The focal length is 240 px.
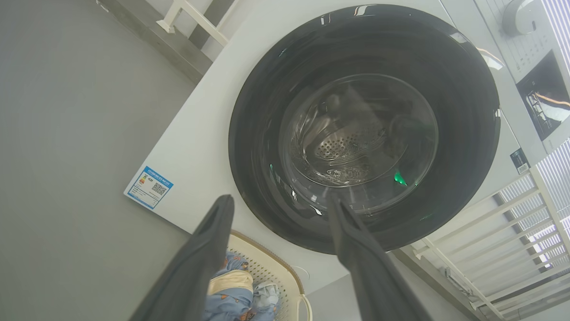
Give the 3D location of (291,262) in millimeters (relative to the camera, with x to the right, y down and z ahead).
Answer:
(19, 283, 634)

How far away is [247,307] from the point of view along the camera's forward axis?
463 mm

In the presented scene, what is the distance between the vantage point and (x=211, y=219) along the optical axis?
87 mm

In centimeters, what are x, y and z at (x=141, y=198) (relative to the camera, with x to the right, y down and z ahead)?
(-33.5, 9.0, 54.4)

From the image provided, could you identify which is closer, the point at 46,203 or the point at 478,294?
the point at 46,203

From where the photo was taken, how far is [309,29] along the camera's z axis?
347 millimetres

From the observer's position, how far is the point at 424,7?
0.351 m

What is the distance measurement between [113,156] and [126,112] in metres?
0.210

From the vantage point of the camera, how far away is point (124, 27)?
3.608 ft

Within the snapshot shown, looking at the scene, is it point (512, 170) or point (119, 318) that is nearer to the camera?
point (119, 318)

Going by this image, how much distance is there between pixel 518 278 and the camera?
1931 mm

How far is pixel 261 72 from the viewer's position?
14.79 inches

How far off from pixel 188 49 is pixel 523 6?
1260 millimetres

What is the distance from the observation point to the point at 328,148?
515mm

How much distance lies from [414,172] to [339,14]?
13.08 inches

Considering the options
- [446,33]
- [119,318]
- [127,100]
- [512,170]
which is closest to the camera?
[446,33]

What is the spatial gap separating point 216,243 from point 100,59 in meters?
1.050
